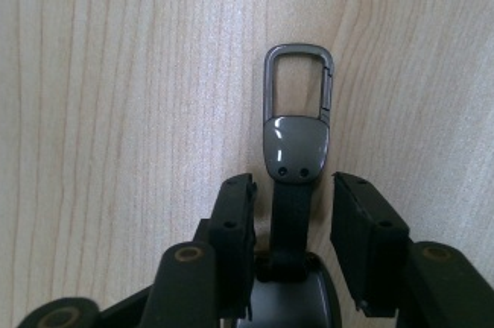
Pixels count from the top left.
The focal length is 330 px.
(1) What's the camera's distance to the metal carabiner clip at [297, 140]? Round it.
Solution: Approx. 3 inches.
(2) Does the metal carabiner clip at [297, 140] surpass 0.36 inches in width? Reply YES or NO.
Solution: YES.
